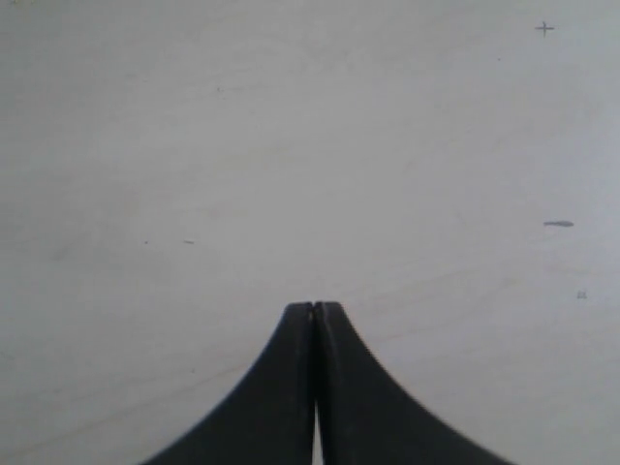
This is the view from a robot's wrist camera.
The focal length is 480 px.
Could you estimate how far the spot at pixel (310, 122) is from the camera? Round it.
23 cm.
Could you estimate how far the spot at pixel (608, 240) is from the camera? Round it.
22 cm.
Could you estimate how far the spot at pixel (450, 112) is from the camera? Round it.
24 cm.
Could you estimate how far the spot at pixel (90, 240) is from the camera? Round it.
20 cm.
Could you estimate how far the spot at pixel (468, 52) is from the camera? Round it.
25 cm.
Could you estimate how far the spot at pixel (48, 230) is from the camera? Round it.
20 cm.
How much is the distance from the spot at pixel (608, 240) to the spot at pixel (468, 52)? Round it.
11 cm.
